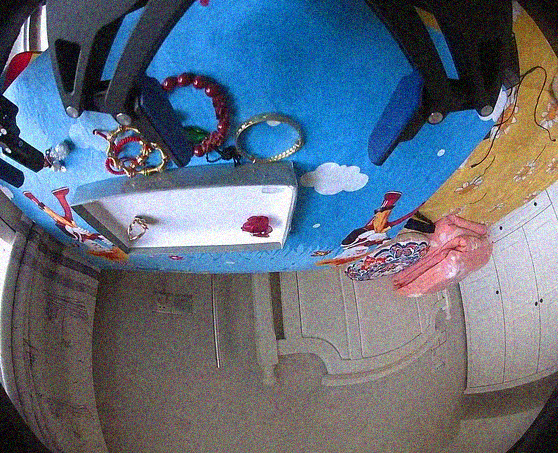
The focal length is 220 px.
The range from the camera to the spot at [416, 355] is 94.0 centimetres.
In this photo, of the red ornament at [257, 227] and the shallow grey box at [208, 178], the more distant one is the red ornament.
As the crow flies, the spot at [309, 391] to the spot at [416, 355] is 72.0 centimetres.
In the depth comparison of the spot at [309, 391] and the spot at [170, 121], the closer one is the spot at [170, 121].
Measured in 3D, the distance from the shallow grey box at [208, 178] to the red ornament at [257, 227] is 12.0 centimetres.
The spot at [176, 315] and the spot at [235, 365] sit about 32.4 centimetres from each other.
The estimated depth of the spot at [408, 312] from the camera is 110.6 centimetres.
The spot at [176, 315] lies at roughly 76.9 centimetres from the camera.
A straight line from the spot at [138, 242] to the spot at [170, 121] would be 33.9 centimetres long.
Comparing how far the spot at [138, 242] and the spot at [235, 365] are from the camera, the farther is the spot at [235, 365].
